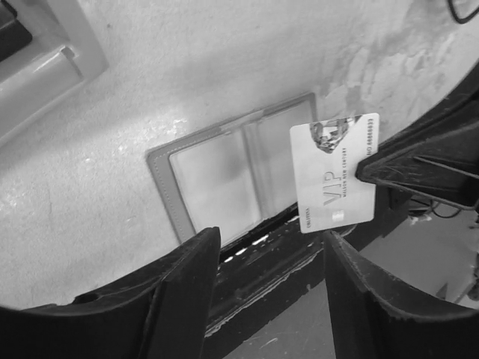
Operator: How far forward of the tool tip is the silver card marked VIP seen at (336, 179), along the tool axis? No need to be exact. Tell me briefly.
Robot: About 6 cm along the axis.
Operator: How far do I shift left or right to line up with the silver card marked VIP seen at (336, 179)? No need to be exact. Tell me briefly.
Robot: My estimate is 4 cm right.
